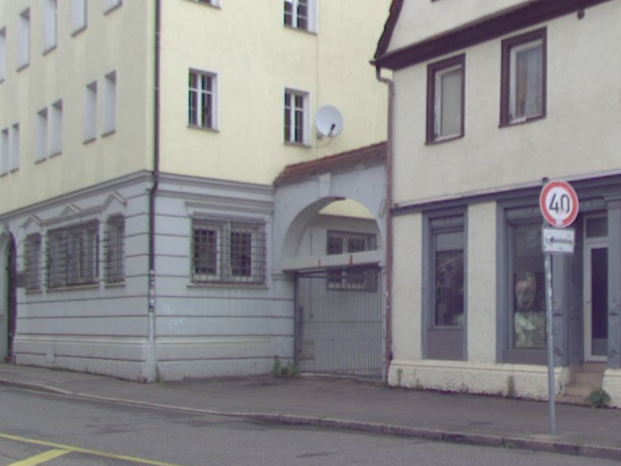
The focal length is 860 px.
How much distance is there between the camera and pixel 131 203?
20357 millimetres

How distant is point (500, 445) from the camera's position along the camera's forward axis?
1034cm

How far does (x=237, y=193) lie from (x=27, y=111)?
849cm

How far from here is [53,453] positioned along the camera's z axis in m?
9.92

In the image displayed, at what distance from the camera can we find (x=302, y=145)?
27.1m

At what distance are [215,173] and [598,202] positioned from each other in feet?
32.2

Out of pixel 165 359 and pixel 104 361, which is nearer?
pixel 165 359

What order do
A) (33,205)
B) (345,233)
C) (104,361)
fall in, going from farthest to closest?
(33,205)
(345,233)
(104,361)

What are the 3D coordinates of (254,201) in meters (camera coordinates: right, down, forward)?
(-1.30, -0.71, 21.24)

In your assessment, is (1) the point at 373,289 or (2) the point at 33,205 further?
(2) the point at 33,205

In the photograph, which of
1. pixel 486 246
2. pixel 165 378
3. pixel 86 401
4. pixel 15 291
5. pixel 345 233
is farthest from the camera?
pixel 15 291

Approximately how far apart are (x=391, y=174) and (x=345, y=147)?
502 centimetres

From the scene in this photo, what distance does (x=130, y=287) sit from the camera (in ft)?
66.0

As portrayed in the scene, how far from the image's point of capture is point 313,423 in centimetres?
1276

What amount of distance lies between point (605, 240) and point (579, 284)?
2.82ft

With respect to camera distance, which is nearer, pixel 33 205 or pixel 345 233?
pixel 345 233

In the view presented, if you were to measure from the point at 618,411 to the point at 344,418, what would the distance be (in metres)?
4.22

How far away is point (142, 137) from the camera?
19881mm

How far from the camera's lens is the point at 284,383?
19.3 meters

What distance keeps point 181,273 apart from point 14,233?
916 cm

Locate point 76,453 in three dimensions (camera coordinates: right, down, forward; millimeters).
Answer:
(-2511, 2343, 9681)

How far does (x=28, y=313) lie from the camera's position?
25.9 m

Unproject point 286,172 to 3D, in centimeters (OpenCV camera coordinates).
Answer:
(-53, -141, 2149)
